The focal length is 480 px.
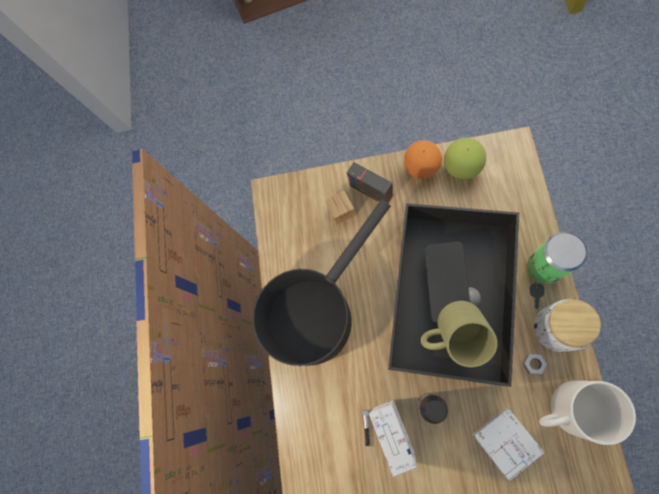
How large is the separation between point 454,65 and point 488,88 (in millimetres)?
163

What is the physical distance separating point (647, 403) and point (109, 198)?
6.553ft

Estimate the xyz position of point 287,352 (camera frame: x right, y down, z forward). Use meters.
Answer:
(-0.079, 0.202, 0.918)

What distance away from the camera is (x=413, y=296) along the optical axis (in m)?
0.91

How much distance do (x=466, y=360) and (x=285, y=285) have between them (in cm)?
35.8

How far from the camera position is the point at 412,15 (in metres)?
1.93

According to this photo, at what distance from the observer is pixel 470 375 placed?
2.829 feet

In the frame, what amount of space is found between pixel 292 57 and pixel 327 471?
1613mm

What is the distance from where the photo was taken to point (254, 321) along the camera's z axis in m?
0.85

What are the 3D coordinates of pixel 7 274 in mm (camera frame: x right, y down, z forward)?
(-1262, 108, 1886)

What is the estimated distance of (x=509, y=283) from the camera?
0.86 meters

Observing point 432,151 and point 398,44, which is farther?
point 398,44

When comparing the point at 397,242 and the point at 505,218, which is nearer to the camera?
the point at 505,218

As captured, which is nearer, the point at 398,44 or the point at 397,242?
the point at 397,242

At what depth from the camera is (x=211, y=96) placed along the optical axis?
196.4 centimetres

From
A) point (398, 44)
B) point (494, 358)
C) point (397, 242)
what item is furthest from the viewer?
point (398, 44)

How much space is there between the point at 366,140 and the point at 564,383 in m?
1.20

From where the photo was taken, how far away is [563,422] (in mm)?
745

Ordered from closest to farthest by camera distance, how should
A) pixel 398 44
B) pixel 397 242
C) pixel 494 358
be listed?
1. pixel 494 358
2. pixel 397 242
3. pixel 398 44

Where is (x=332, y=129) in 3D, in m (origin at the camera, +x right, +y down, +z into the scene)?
(0.011, -0.450, 1.847)

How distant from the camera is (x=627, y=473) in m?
0.79

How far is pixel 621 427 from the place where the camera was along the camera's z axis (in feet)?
2.45

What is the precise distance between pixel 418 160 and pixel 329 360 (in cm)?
41.4
